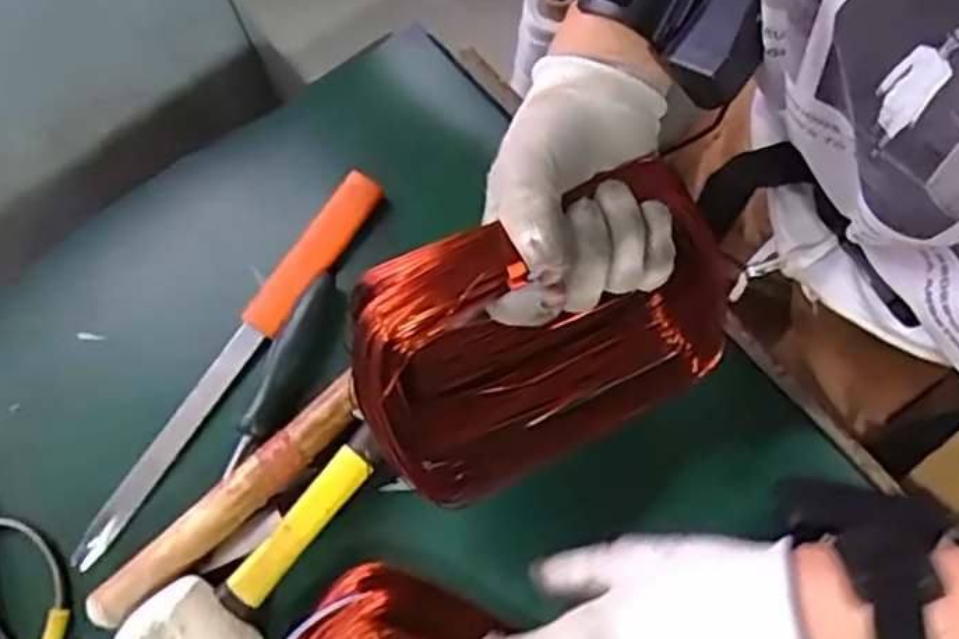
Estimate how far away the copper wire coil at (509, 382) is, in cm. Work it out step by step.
Opposite edges: (358, 410), (721, 255)
True size ≈ 18.9 cm
Apparent size = √((721 - 358)² + (410 - 255)²) = 395 px
Focal length ≈ 800 px
Distance from the camera = focal length · true size / apparent size = 800 · 18.9 / 395 = 38.3 cm
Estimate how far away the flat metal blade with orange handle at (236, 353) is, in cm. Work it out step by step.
Opposite edges: (373, 179), (72, 566)
True size ≈ 29.4 cm
Apparent size = √((373 - 72)² + (566 - 179)²) = 490 px
Distance from the camera = focal length · true size / apparent size = 800 · 29.4 / 490 = 48.0 cm
